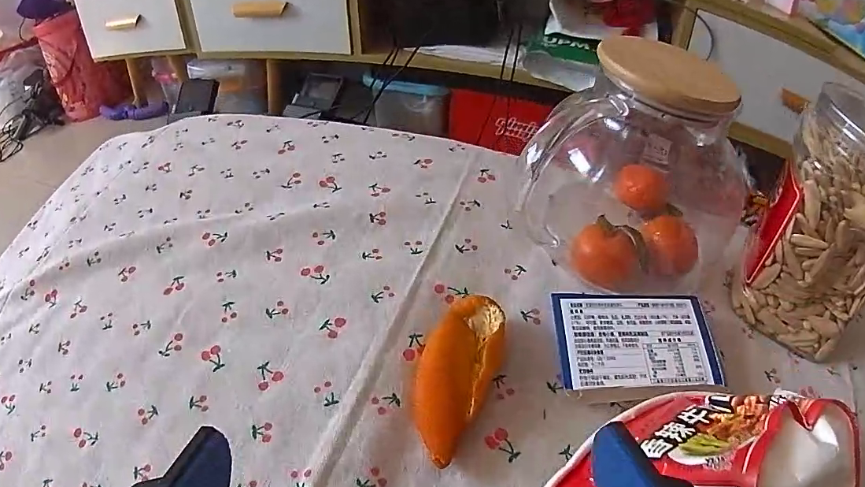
[request] After rotating this photo by 180 degrees, is the orange peel to the right or left of the blue-edged packet @ x=638, y=344? Return JSON.
[reply] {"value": "right"}
[request] Which half of the frame is the worse place to drop a tool that must not touch the part of the red snack bag @ x=721, y=466, left or right? Return JSON.
[reply] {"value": "right"}
[request] To swap the blue-edged packet @ x=638, y=344 and the orange peel, which way should someone at the camera slide the blue-edged packet @ x=638, y=344, right or left? Return JSON.
[reply] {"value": "left"}
